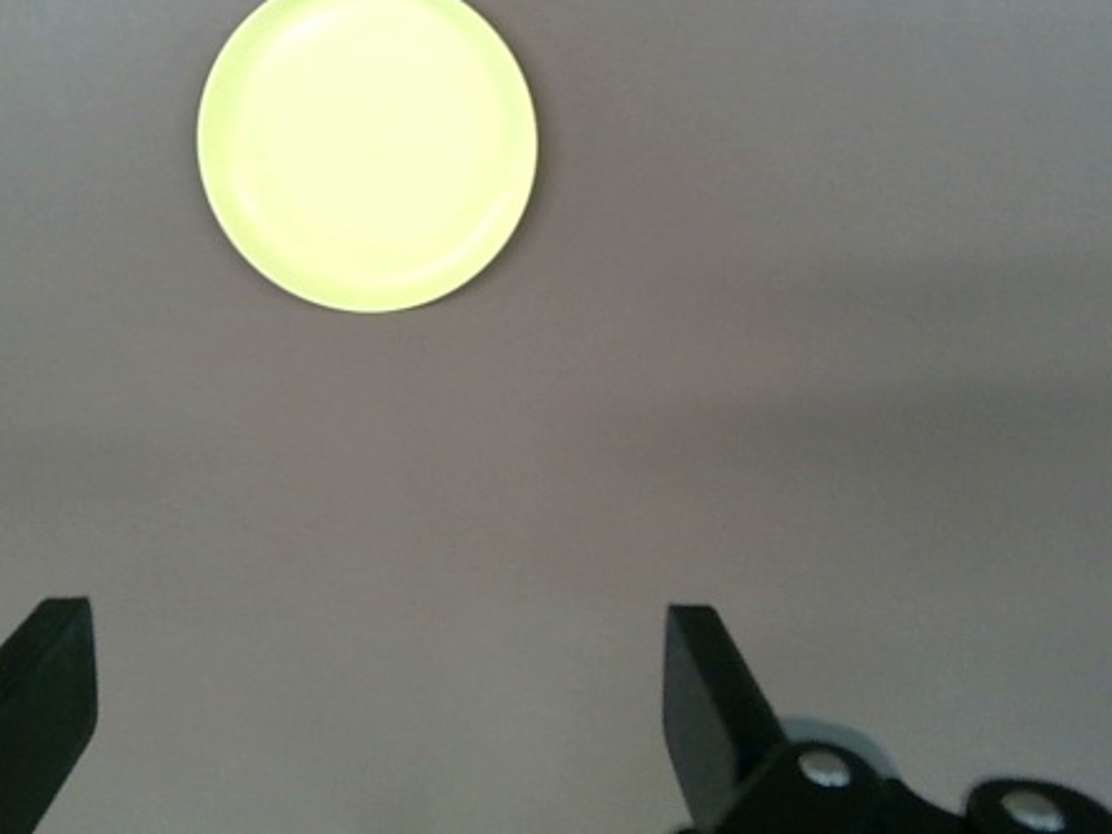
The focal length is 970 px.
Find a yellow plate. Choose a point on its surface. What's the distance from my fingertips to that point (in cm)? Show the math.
Where the fingertips would meet: pixel (390, 629), depth ≈ 16.4 cm
Yellow plate: pixel (371, 144), depth ≈ 54.4 cm
Forward = object depth - fingertip depth = 54.4 - 16.4 = 38.0 cm
Right of the fingertips ≈ -3.6 cm
Down from the fingertips ≈ -13.4 cm
Straight-line distance = √(forward² + right² + down²) = √(38.0² + (-3.6)² + (-13.4)²) = 40.5 cm
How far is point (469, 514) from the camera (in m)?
0.591
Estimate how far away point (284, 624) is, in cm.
61.3
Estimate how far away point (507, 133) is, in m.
0.535
